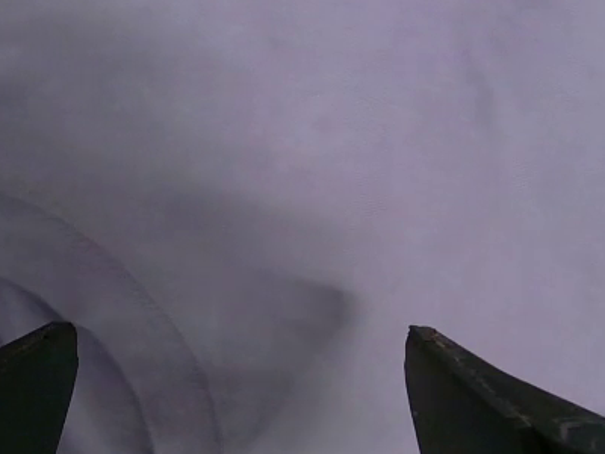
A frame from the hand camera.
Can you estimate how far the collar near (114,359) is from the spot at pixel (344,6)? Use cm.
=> Around 11.1cm.
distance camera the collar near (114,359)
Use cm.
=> Around 16.1cm.
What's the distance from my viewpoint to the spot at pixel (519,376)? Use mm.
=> Around 213mm.
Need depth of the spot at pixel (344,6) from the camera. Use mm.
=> Around 153mm.
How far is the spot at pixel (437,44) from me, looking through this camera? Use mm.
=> Around 164mm.
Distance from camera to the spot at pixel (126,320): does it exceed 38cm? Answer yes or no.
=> No.
